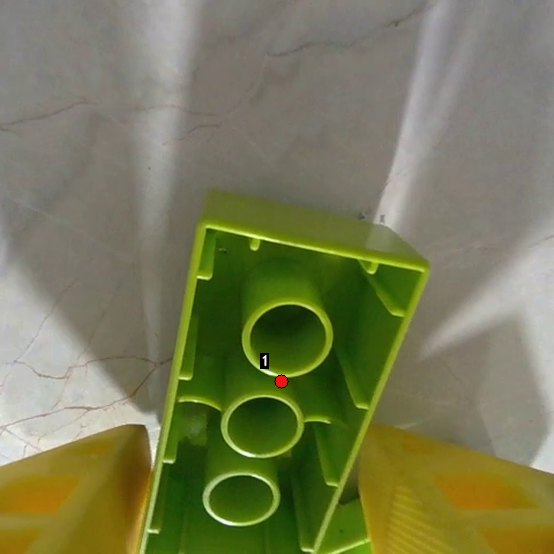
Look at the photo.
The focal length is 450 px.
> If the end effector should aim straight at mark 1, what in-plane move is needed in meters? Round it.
Right by 0.00 m and up by 0.02 m.
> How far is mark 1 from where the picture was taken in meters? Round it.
0.08 m.
